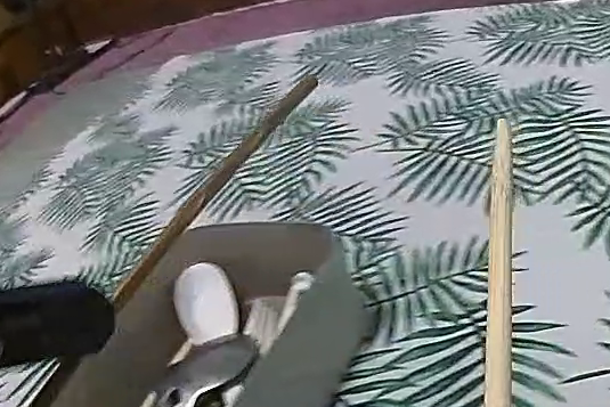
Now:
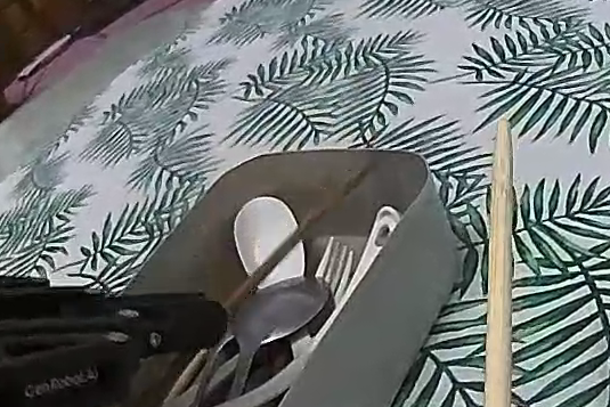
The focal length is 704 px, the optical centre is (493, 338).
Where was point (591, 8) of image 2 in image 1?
[501, 73]
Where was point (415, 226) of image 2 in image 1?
[326, 287]
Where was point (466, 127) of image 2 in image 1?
[382, 193]
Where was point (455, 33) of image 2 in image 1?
[377, 101]
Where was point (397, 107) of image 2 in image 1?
[321, 175]
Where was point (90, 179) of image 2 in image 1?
[48, 241]
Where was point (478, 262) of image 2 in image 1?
[384, 317]
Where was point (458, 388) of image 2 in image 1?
out of view
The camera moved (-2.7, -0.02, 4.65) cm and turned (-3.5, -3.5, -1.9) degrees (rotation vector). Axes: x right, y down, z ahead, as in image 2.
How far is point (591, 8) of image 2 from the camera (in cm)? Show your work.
Match in image 1: (501, 73)
Lens distortion: too large to triangulate
Estimated depth ≈ 49.8 cm
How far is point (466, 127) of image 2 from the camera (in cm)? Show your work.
Match in image 1: (382, 193)
Lens distortion: too large to triangulate
Estimated depth ≈ 40.6 cm
